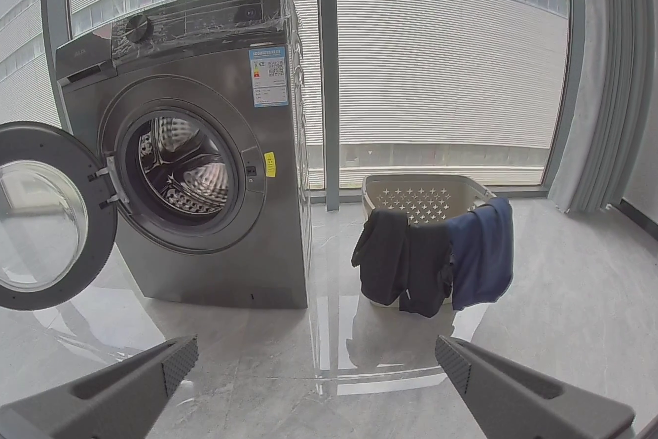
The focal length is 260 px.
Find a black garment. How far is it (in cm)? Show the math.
Pixel: (380, 253)
Opposite edges: (351, 257), (408, 257)
Size in the image = 408 − 351 = 57 px
Physical size ≈ 13.9 cm
Distance = focal length × physical size / size in the image = 260 × 13.9 / 57 = 63.4 cm
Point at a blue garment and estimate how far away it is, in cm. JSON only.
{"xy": [482, 234], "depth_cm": 55.4}
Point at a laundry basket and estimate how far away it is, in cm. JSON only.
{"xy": [429, 198], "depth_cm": 82.3}
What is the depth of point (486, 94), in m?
1.159
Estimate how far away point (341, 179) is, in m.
1.420
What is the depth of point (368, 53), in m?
1.094
